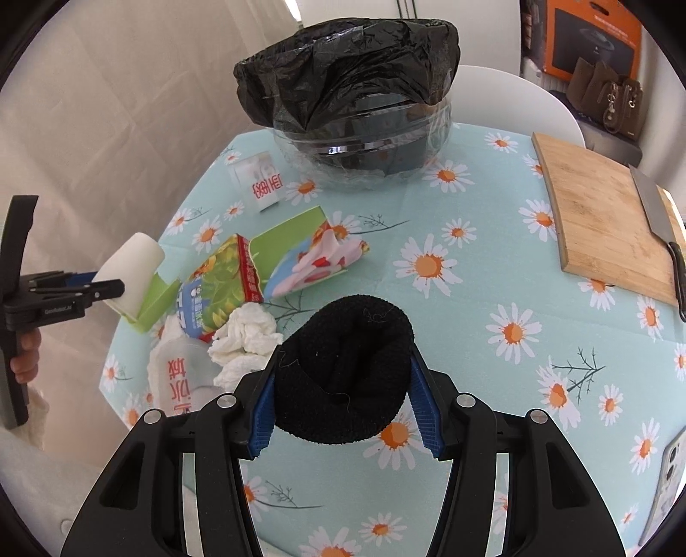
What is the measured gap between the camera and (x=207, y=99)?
0.568 metres

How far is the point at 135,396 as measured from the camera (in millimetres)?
254

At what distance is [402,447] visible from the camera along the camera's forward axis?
17.7 cm

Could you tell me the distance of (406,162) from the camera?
0.825 ft

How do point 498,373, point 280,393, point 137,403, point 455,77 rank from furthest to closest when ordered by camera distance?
point 455,77 > point 137,403 > point 498,373 > point 280,393

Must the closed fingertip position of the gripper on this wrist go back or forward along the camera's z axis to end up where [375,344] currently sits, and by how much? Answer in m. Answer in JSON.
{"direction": "back", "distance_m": 0.025}

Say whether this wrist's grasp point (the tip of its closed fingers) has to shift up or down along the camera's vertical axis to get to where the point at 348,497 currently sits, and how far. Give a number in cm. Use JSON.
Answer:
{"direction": "down", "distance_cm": 13.8}

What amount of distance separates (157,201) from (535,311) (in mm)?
780

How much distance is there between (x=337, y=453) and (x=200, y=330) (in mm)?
173

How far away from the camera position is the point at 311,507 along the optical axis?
0.165m

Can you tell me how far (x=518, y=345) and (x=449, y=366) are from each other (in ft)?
0.218

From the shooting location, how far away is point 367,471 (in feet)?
0.567

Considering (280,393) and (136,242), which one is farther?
(136,242)

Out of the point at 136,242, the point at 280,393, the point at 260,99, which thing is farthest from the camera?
the point at 136,242

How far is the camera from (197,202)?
15.85 inches

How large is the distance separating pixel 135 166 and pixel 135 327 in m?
0.467

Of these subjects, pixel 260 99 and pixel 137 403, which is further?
pixel 137 403

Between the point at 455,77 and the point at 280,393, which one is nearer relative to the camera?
the point at 280,393

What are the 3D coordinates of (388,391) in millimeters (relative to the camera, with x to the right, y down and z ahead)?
(18, 41, 95)

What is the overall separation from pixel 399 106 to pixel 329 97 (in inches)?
2.59

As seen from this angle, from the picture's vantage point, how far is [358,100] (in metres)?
0.169

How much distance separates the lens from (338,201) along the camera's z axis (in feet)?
1.015

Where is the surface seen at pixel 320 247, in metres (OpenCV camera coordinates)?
(-0.018, -0.030, 0.216)

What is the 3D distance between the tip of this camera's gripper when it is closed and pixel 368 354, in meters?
0.029

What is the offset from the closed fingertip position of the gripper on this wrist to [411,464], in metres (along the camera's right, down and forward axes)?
(0.054, 0.105, 0.038)

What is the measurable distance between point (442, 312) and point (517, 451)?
0.555 ft

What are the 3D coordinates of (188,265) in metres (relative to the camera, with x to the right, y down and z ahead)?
(-0.219, -0.028, 0.332)
